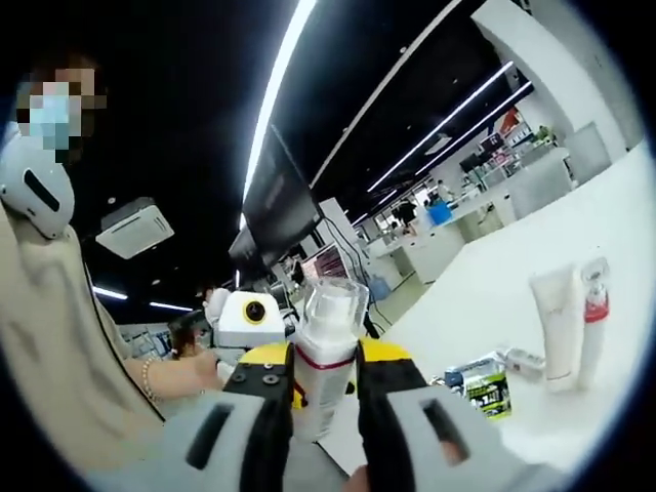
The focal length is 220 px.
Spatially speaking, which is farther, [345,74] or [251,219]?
[345,74]

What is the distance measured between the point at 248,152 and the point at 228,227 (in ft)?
6.201

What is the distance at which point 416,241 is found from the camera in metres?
2.899

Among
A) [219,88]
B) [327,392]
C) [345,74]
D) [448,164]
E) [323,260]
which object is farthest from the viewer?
[448,164]

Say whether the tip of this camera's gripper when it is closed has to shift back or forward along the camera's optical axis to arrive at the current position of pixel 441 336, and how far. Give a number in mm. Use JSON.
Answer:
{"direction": "forward", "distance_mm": 331}

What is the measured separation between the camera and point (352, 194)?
5.542m

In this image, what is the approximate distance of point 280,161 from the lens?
630 mm

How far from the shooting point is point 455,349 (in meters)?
0.374

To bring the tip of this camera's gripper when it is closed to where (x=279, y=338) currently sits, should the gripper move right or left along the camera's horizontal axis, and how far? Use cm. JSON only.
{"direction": "left", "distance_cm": 6.4}

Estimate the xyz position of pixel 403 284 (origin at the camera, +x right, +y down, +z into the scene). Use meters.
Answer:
(1.424, 0.718, 3.756)

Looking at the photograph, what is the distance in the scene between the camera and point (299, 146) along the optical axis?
2.930 m

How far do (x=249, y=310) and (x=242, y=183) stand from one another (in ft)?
10.073

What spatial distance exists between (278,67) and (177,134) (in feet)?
3.780

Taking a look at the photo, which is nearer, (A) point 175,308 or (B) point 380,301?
(B) point 380,301

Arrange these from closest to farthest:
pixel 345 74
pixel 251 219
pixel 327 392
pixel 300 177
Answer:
pixel 327 392
pixel 300 177
pixel 251 219
pixel 345 74

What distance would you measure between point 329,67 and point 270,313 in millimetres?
2485

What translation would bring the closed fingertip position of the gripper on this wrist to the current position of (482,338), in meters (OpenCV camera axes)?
(0.320, 0.143, 0.209)

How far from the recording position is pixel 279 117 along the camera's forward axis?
7.183 feet

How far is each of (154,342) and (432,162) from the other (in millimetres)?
9287

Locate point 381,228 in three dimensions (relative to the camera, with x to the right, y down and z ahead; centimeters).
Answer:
(140.9, -44.2, 532.1)

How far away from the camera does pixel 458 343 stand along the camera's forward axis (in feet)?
1.255

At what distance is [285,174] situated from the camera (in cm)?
63.3

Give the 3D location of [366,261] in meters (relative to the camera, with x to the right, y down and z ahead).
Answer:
(0.763, 0.309, 4.023)

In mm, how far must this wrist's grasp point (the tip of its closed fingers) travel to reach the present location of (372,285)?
3645

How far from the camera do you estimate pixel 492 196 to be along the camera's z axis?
1868mm

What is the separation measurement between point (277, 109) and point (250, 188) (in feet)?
5.681

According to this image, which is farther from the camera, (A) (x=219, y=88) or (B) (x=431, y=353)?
(A) (x=219, y=88)
